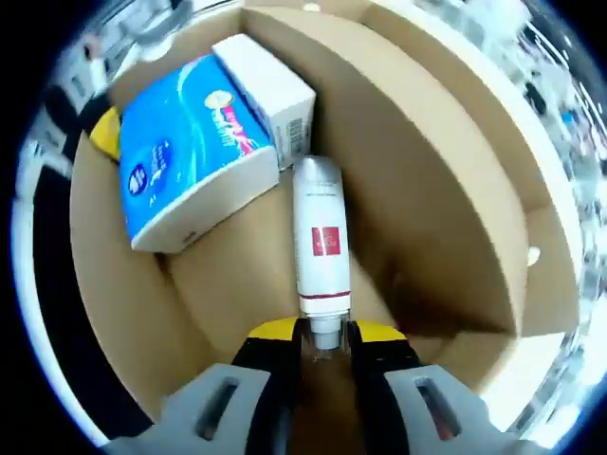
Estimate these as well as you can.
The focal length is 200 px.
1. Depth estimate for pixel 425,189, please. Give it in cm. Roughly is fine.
Approximately 6 cm.
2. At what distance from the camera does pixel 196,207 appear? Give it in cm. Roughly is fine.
Looks like 9 cm.
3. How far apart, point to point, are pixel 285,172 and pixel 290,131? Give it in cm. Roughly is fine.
Roughly 5 cm.
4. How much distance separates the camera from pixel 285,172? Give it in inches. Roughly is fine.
The depth is 6 in.
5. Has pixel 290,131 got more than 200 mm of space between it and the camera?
no
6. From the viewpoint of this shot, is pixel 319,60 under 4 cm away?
no
